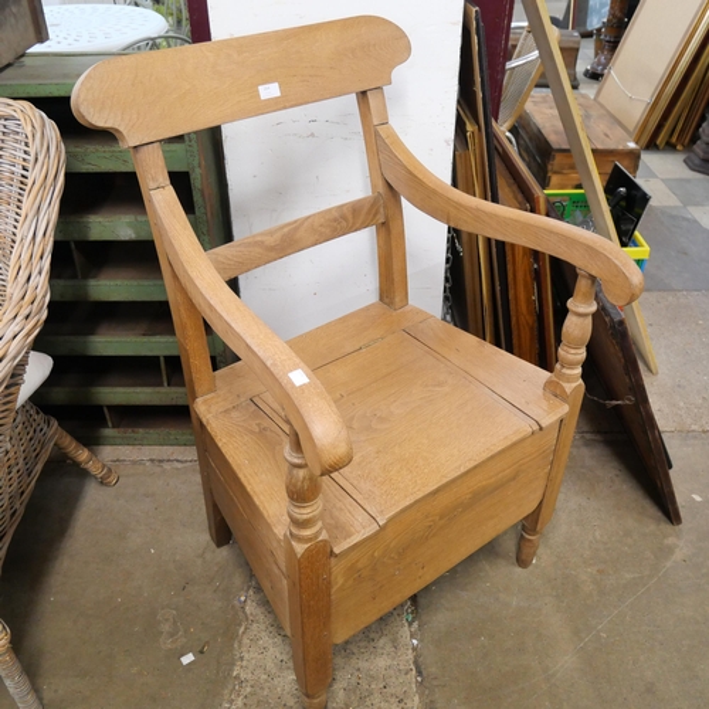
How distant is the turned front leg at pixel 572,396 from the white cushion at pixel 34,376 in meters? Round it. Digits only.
0.9
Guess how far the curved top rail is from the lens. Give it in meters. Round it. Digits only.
1.5
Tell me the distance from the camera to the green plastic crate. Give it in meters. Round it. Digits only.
2.6
